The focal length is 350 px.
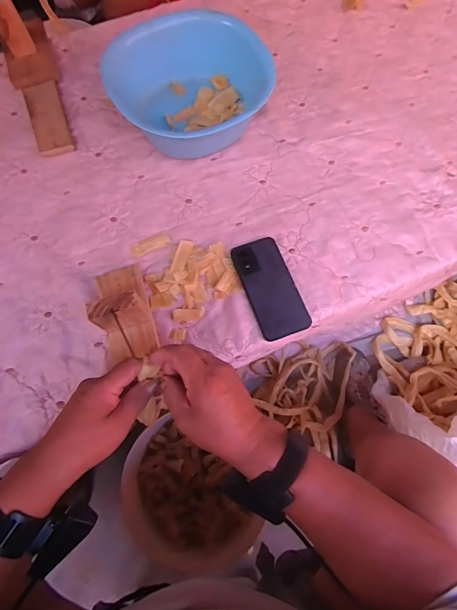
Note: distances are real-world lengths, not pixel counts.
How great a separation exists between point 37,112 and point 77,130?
8.1 cm

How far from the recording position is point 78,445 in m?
0.336

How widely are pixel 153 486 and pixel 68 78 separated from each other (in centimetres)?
81.9

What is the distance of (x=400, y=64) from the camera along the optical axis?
72.9 cm

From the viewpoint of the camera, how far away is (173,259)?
0.582m

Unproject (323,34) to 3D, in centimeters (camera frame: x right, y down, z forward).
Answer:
(20.4, -57.9, 75.9)

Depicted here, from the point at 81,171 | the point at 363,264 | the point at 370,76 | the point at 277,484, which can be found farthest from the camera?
the point at 370,76

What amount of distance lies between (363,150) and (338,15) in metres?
0.357

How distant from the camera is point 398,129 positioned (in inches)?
26.56

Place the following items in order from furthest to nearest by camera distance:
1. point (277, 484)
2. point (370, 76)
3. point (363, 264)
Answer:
point (370, 76) → point (363, 264) → point (277, 484)

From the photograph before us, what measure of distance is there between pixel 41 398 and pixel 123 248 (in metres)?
0.264

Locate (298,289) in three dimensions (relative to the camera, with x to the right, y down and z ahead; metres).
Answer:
(0.112, -0.024, 0.565)

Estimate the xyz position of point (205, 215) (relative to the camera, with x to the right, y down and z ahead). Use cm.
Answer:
(-4.0, -15.5, 61.7)

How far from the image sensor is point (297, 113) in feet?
2.248

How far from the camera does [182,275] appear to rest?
1.859ft

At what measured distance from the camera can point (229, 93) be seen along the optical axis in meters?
0.675

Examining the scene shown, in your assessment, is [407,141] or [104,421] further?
[407,141]

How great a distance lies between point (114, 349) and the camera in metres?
0.529

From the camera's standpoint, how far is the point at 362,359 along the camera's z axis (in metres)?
0.871

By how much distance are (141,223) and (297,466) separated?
463 mm

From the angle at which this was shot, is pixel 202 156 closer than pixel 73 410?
No

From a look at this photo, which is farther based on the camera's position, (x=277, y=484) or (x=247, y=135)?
(x=247, y=135)

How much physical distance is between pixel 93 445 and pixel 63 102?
66.5 cm
